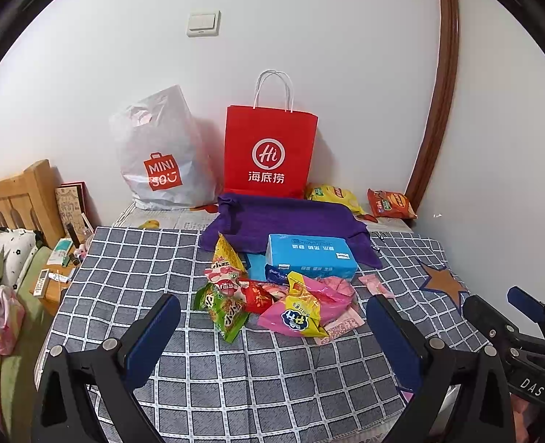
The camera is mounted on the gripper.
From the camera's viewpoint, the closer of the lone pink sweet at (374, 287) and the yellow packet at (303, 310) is the yellow packet.
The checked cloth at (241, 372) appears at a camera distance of 23.4 cm.
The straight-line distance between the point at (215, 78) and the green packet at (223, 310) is 57.9 cm.
